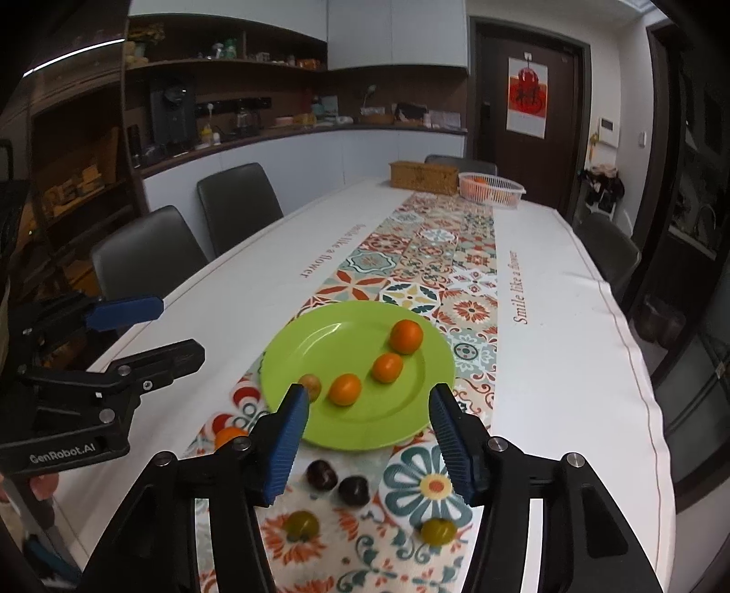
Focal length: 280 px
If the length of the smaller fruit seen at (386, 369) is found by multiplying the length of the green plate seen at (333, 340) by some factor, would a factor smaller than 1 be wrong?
No

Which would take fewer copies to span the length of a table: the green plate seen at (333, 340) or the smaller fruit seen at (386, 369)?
The green plate

